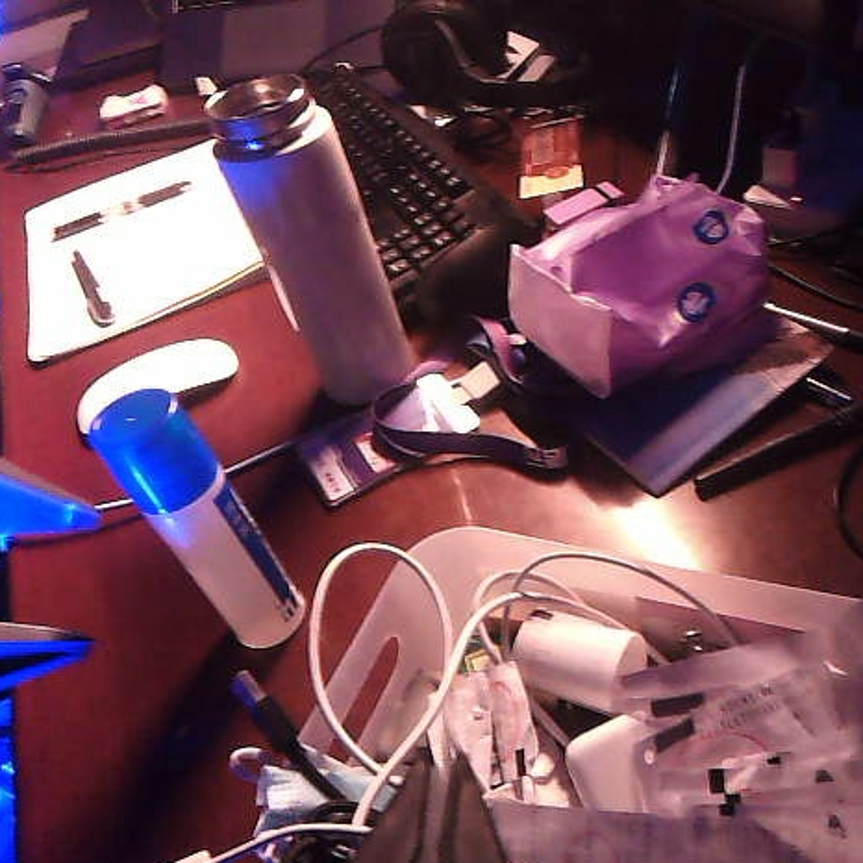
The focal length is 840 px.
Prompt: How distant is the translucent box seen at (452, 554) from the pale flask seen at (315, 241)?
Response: 21.7 centimetres

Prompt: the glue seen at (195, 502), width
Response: 3.8 centimetres

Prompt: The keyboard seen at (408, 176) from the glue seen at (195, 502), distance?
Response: 42.8 centimetres

